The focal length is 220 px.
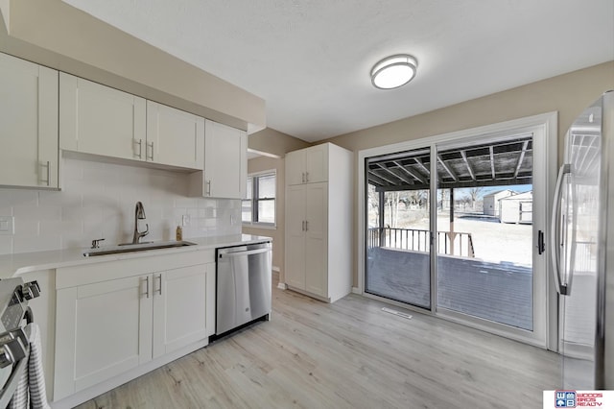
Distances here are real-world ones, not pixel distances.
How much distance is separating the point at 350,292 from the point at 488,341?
5.59 ft

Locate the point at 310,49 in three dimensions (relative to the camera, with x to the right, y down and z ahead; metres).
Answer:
(0.03, -1.25, 1.80)

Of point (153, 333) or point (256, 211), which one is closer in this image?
point (153, 333)

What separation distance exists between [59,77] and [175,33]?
84cm

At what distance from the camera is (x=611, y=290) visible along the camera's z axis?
0.90 metres

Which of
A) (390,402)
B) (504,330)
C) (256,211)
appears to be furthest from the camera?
(256,211)

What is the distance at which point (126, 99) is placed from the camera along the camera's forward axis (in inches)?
71.7

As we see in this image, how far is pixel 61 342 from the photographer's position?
1.39 meters

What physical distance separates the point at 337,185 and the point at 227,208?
1.55m

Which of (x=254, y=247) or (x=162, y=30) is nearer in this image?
(x=162, y=30)

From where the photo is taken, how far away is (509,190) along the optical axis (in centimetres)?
243

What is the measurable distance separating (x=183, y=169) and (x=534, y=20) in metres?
3.04

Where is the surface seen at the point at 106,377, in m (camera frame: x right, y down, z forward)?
(-1.38, 1.20, 1.54)

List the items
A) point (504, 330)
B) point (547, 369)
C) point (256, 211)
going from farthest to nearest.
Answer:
point (256, 211) → point (504, 330) → point (547, 369)

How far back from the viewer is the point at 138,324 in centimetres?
168

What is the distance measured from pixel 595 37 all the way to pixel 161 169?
3779 mm

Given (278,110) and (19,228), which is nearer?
(19,228)

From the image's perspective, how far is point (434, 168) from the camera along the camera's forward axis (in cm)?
281

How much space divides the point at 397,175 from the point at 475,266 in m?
1.51

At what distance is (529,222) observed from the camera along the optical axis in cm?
231

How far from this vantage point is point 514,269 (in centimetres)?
246

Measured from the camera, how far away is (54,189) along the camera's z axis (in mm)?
1595

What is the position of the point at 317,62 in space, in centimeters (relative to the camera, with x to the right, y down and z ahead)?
(9, -124, 196)
